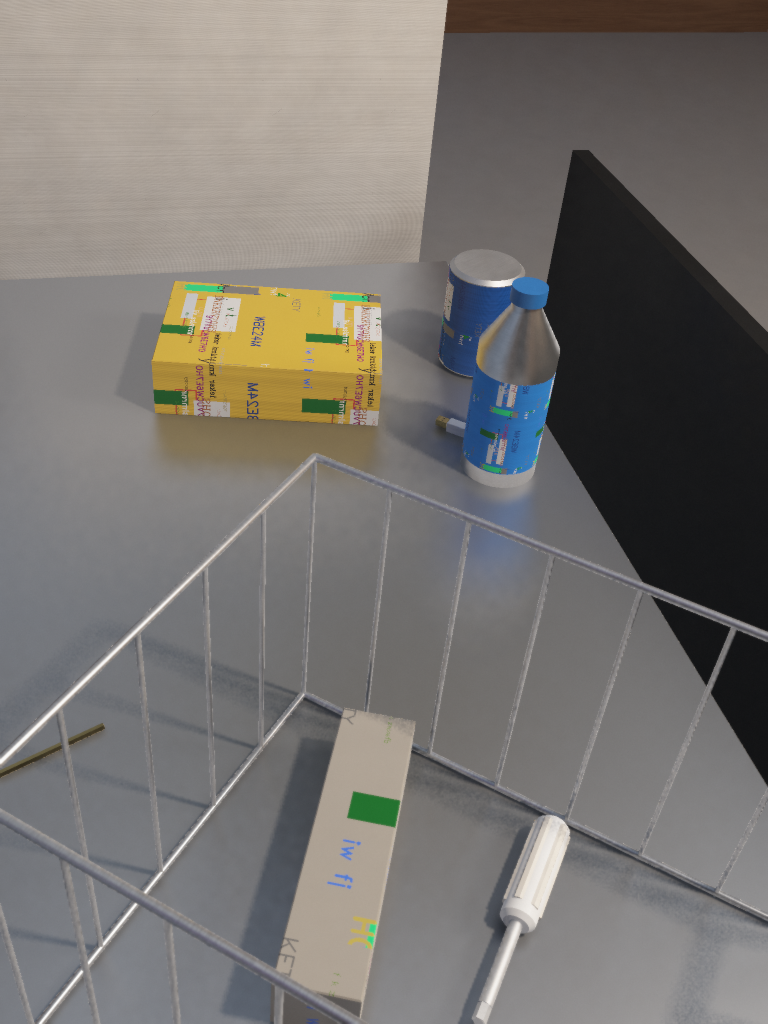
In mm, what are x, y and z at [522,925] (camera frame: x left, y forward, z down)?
(-80, 612, 238)

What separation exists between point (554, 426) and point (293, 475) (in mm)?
823

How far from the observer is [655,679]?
30.89 inches

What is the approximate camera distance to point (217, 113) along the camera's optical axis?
1.24 m

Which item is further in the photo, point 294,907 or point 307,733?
point 307,733

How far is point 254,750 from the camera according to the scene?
701mm

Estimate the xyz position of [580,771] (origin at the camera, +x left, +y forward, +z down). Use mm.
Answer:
(-119, 647, 158)

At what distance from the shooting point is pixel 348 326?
1.03 meters

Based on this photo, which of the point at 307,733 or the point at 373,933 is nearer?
the point at 373,933

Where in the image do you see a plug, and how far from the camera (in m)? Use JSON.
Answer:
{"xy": [451, 425], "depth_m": 0.997}

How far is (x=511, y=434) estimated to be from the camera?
0.91m

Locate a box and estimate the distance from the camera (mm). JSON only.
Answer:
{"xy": [269, 354], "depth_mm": 976}

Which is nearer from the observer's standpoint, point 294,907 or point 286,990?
point 286,990

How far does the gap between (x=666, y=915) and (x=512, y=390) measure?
42.4 centimetres

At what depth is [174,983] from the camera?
16.65 inches

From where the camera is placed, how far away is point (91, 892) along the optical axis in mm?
554

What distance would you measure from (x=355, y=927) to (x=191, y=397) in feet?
1.80

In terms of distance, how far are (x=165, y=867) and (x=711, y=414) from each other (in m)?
0.65

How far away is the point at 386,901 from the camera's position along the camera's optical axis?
2.071 feet
